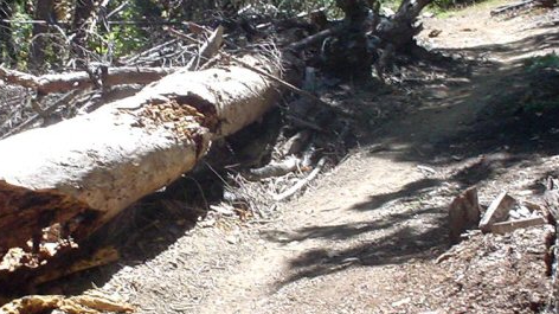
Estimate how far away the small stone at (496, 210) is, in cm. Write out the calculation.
Edges: (512, 196), (481, 231)
Actual size ≈ 32.0 cm
Size in the image = √((512 - 481)² + (231 - 196)²) = 47 px
Focal length ≈ 910 px
Distance from the camera = focal length · actual size / size in the image = 910 · 32.0 / 47 = 619.6 cm
